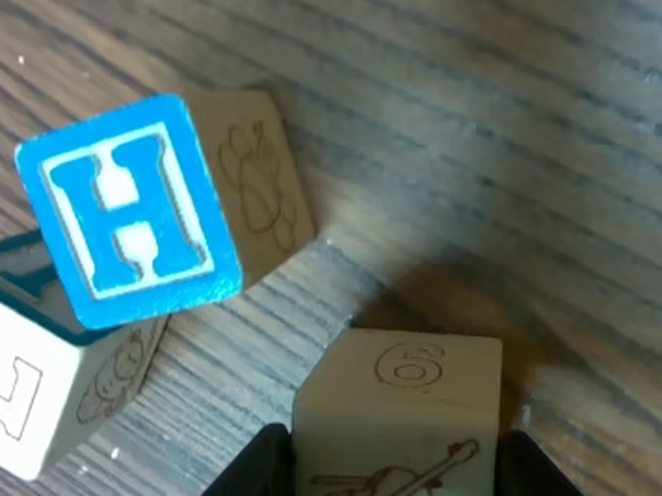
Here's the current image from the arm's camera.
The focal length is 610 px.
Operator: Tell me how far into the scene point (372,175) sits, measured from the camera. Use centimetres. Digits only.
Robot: 11.0
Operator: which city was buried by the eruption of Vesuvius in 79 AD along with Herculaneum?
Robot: Pompeii
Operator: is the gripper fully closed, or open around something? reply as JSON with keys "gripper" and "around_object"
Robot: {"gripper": "open", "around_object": true}
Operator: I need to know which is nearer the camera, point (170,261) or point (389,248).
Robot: point (170,261)
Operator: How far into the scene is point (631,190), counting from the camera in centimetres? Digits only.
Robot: 9.7
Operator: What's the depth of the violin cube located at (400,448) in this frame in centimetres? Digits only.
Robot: 8.7
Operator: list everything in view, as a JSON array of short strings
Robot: ["blue-faced wooden block with letter H", "wooden block with teal face", "wooden block with number and instrument engravings", "black gripper fingers", "wood-grain surface"]
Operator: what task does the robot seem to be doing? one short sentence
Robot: It seems to be picking up or placing a wooden toy block.
